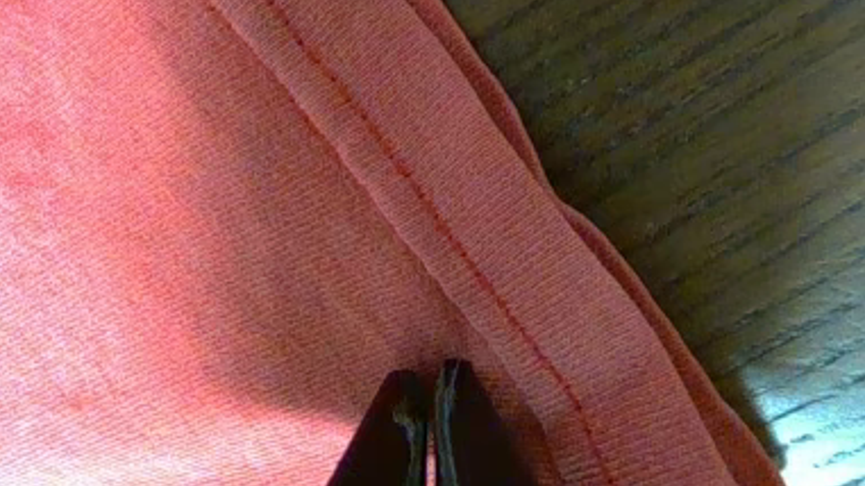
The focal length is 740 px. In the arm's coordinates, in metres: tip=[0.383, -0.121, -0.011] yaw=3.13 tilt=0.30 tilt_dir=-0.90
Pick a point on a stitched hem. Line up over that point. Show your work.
Stitched hem: pixel (457, 262)
Going straight down, the gripper lands at: (425, 426)
Error right in the image ~ 0.005 m
Error up in the image ~ 0.024 m
Image right, in the arm's axes = (cos(yaw), sin(yaw)) = (cos(3.13), sin(3.13)) = (-1.000, 0.012)
Image up, in the arm's axes = (-sin(yaw), cos(yaw)) = (-0.012, -1.000)
Move = error right * image right + error up * image up = 0.005 * (-1.000, 0.012) + 0.024 * (-0.012, -1.000) = (-0.005, -0.024) m
New position = tip + move = (0.383, -0.121) + (-0.005, -0.024) = (0.378, -0.145) m
Length of the move = sqrt((-0.005)**2 + (-0.024)**2) = 0.025 m
Lined up already (within 0.02 m)? 0.025 >= 0.02, so no
